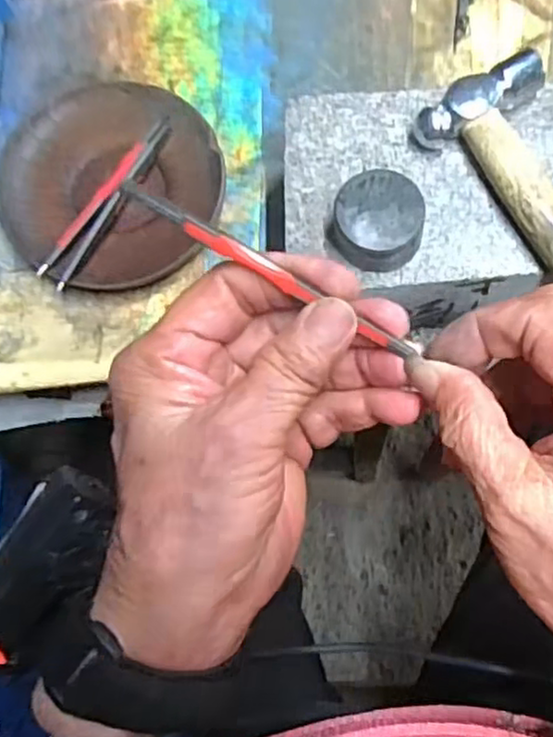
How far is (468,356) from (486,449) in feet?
0.101

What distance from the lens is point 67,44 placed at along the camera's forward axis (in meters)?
0.432

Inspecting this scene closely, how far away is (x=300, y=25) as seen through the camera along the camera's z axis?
1.360 feet

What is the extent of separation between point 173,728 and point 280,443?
101mm

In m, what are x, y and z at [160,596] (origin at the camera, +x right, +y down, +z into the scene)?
(-0.031, 0.065, 0.192)

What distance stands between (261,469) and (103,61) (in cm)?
31.7

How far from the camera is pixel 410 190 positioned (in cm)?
28.9

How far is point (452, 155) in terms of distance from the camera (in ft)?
1.028

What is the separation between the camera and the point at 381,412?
0.763ft

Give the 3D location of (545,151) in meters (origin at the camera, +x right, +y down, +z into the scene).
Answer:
(0.125, -0.097, 0.308)

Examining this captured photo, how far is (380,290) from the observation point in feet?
0.988

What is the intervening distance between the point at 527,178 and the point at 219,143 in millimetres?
175

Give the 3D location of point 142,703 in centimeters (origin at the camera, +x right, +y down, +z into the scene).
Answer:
(-3.9, 10.2, 20.2)

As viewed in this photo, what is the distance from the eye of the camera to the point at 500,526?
19.1cm

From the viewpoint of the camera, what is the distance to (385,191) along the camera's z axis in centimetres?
28.9

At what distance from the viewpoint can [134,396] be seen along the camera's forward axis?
214 millimetres
